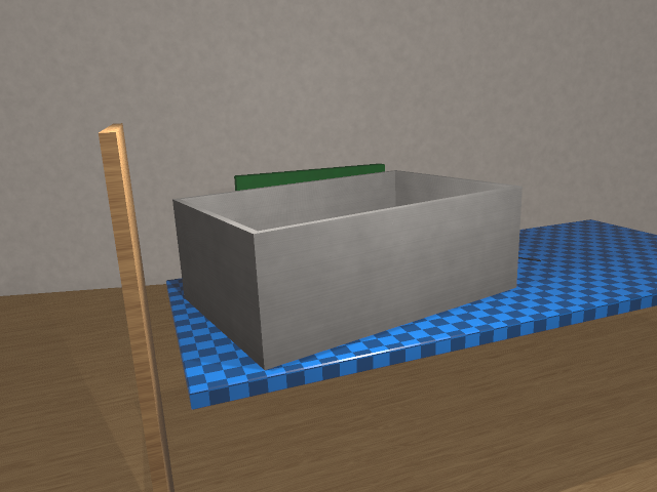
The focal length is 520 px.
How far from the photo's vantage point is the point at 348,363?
0.842 meters

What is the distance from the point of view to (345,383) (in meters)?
2.501

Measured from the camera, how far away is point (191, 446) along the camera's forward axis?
2085 mm

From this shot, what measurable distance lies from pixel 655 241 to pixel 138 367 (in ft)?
4.476

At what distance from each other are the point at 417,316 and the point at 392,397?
1.510m

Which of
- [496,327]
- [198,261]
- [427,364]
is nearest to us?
[496,327]

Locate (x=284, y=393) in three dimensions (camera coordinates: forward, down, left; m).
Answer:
(2.443, 0.691, 0.205)

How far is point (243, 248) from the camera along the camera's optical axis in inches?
31.42

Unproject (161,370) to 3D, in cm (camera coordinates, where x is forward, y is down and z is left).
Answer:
(270.4, 64.7, 86.6)

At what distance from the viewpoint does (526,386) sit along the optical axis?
241.0 centimetres

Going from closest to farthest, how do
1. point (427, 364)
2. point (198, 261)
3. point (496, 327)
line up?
point (496, 327) < point (198, 261) < point (427, 364)

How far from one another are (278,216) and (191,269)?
253mm

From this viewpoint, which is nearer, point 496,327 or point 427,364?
point 496,327

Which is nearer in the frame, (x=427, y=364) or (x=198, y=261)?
(x=198, y=261)

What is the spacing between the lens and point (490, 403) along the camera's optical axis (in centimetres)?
229.2

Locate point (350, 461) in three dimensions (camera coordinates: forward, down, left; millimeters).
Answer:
(1956, 811, -83)

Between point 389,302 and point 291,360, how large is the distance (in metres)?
0.209

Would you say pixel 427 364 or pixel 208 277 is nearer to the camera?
pixel 208 277

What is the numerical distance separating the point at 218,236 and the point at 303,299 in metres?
0.189

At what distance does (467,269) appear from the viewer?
102.4cm

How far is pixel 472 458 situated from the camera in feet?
6.382

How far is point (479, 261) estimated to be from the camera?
1039 mm

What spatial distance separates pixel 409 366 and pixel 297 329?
6.316 ft
